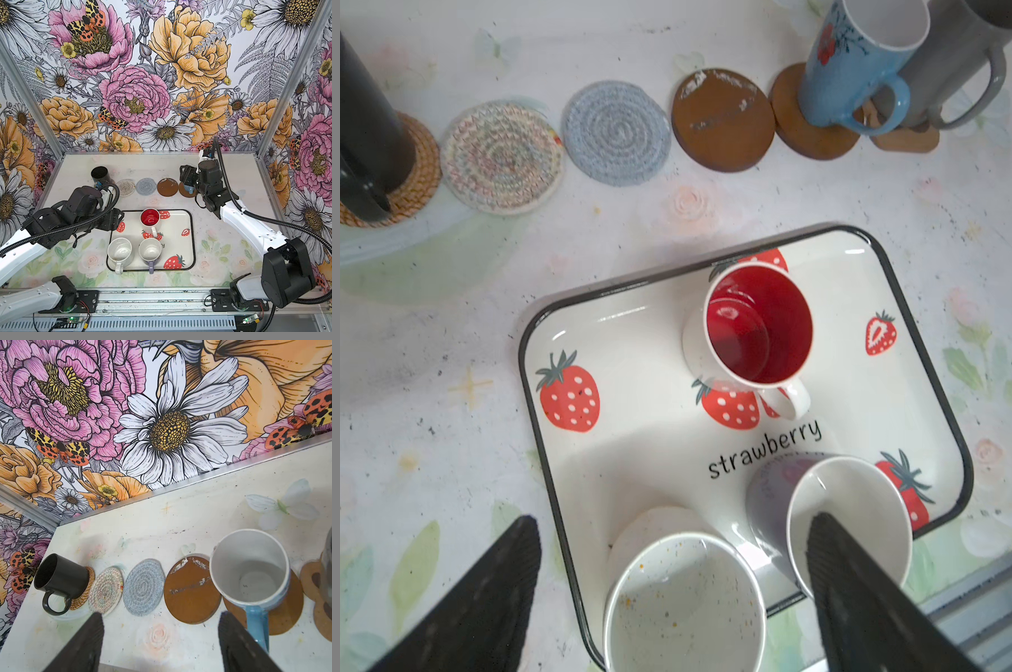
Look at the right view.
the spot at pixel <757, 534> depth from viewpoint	11.7 in
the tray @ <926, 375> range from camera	14.3 in
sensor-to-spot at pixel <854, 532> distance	11.1 in
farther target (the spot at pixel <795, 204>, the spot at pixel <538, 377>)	the spot at pixel <795, 204>
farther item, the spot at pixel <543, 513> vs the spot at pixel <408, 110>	the spot at pixel <408, 110>
